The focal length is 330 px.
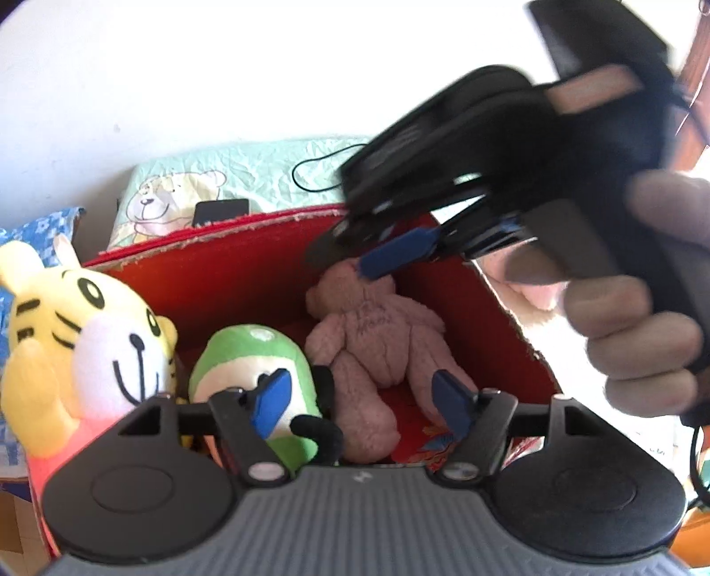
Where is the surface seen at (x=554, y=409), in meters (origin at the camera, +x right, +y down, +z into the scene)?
(0.054, 0.033, 0.080)

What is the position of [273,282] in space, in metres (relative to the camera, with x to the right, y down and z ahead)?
(-0.072, -0.010, 0.248)

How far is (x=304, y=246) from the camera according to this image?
234 millimetres

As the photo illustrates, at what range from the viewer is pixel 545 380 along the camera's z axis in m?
0.174

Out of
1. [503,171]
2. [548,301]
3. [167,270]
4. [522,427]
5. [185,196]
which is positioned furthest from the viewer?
[185,196]

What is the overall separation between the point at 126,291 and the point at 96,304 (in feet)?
0.120

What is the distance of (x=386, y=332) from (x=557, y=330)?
0.918 ft

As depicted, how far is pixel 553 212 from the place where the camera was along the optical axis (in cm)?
10.7

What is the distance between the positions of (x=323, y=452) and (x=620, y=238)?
0.503 feet

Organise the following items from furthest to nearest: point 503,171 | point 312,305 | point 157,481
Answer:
point 312,305
point 503,171
point 157,481

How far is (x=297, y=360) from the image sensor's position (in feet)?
0.609

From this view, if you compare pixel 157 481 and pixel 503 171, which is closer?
pixel 157 481

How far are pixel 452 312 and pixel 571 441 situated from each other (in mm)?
183

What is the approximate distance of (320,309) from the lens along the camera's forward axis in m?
0.253

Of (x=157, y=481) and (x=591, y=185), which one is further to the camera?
(x=591, y=185)

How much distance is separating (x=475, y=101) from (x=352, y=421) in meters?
0.173

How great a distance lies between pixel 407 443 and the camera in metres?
0.224

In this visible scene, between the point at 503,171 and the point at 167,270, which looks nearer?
the point at 503,171

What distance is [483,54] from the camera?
511 mm

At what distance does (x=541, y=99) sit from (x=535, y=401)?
173 mm

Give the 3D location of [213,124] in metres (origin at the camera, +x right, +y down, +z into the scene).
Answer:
(-0.258, -0.288, 0.461)

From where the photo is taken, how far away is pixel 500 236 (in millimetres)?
169

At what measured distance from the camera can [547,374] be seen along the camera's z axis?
17.2 cm
